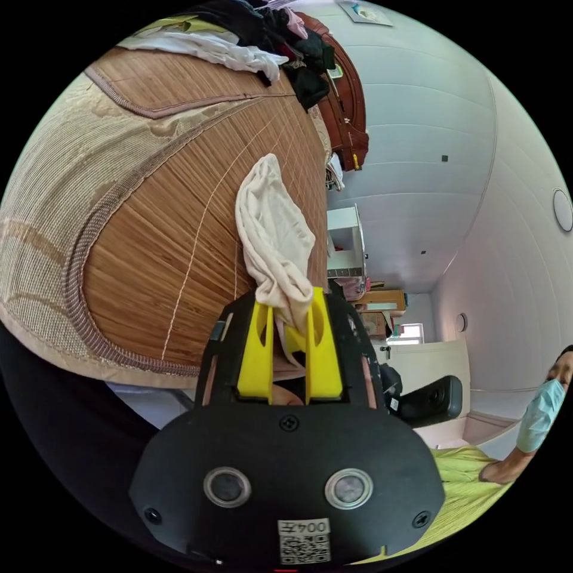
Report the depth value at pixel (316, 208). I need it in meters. Approximately 1.02 m
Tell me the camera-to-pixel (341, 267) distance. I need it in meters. Approximately 3.77 m
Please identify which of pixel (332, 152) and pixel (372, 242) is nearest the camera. Pixel (332, 152)
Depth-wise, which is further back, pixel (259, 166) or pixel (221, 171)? Pixel (259, 166)
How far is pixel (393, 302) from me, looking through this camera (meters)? Approximately 5.03 m
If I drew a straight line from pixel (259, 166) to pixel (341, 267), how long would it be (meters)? Approximately 3.64 m
